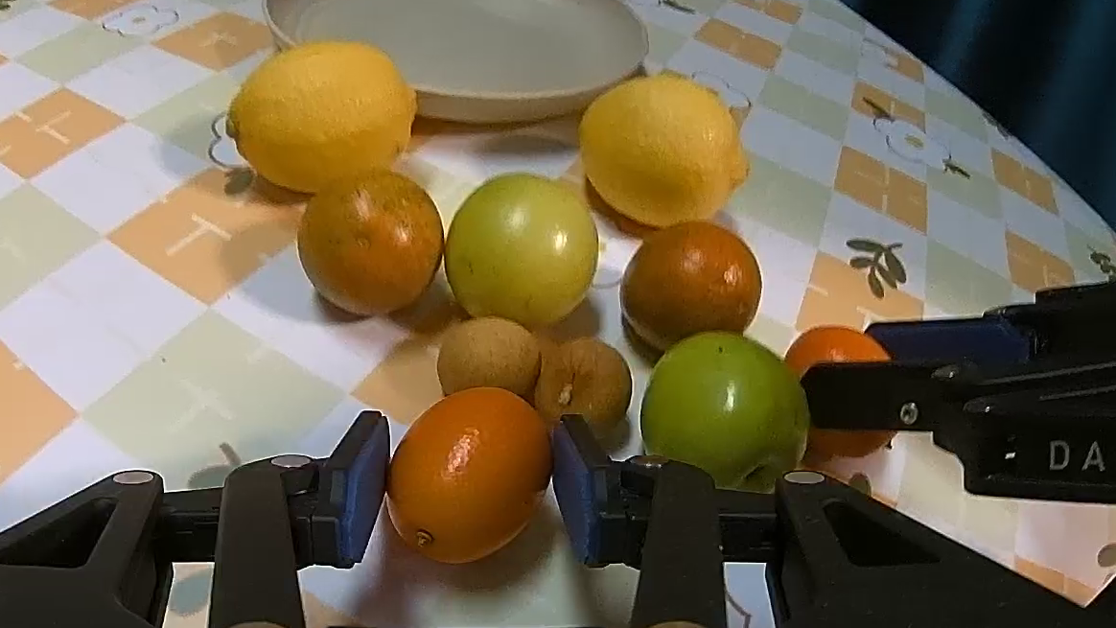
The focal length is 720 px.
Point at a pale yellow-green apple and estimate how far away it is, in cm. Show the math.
Pixel: (520, 247)
Edges: (448, 232), (596, 268)
Size in the image = sqrt((596 - 448)^2 + (268 - 232)^2) = 152 px
Real size ≈ 4.6 cm
Distance = focal length * real size / size in the image = 720 * 4.6 / 152 = 21.8 cm
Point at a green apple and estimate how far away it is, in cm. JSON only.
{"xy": [724, 418], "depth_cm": 16.4}
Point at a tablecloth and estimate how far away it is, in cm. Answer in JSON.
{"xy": [5, 236], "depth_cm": 22.6}
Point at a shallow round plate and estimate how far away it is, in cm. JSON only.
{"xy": [484, 97], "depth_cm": 28.1}
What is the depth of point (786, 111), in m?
0.371
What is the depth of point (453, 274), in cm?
21.0
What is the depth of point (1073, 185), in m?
0.465
